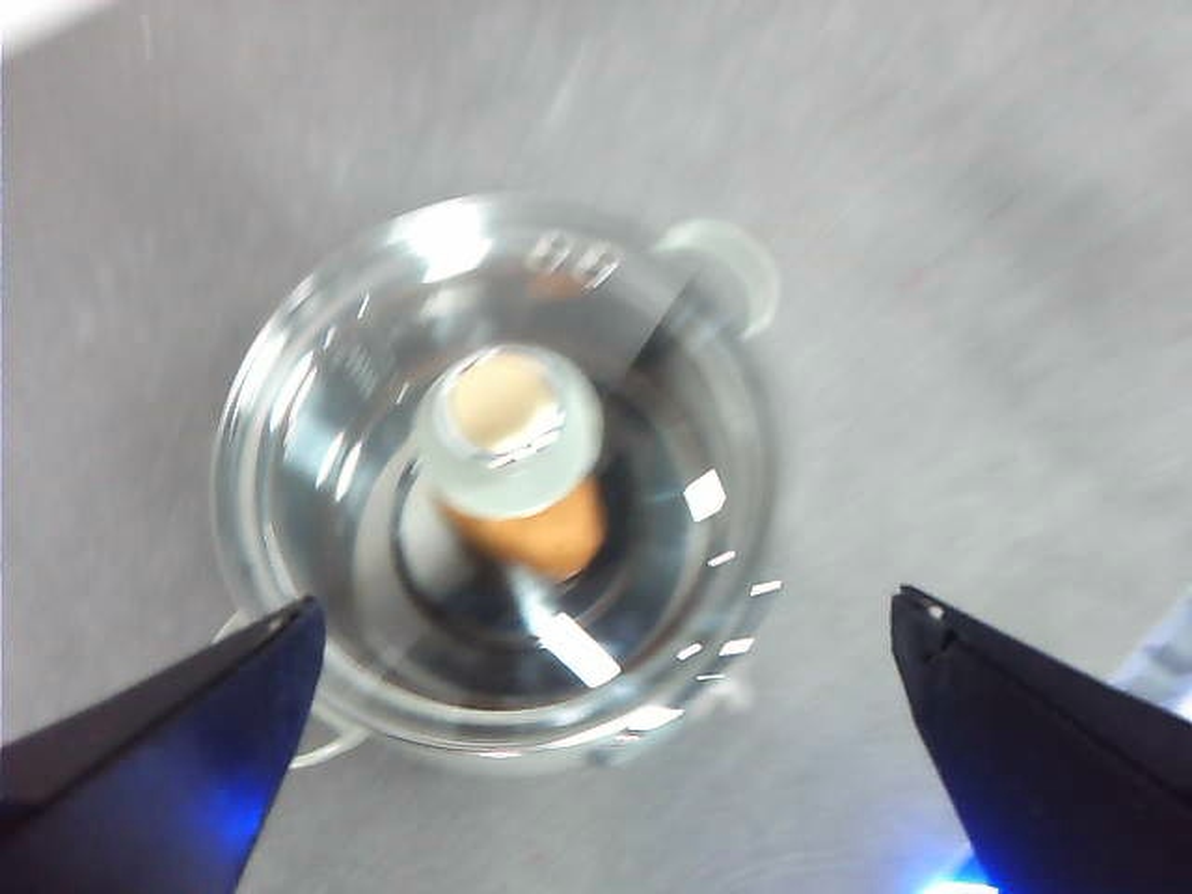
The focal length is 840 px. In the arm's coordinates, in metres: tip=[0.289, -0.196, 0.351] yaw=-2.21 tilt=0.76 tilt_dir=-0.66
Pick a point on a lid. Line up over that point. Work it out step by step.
Lid: at (494, 446)
Where the gripper would land: (600, 732)
Error right in the image ≈ -0.037 m
Error up in the image ≈ 0.090 m
Image right, in the arm's axes = (cos(yaw), sin(yaw)) = (cos(-2.21), sin(-2.21)) = (-0.597, -0.803)
Image up, in the arm's axes = (-sin(yaw), cos(yaw)) = (0.803, -0.597)
Move = error right × image right + error up × image up = -0.037 × (-0.597, -0.803) + 0.090 × (0.803, -0.597) = (0.094, -0.024) m
New position = tip + move = (0.289, -0.196) + (0.094, -0.024) = (0.383, -0.220) m
Distance to move = √(0.094² + (-0.024)²) = 0.097 m
Lined up before moving (within 0.02 m)? 0.097 ≥ 0.02, so no
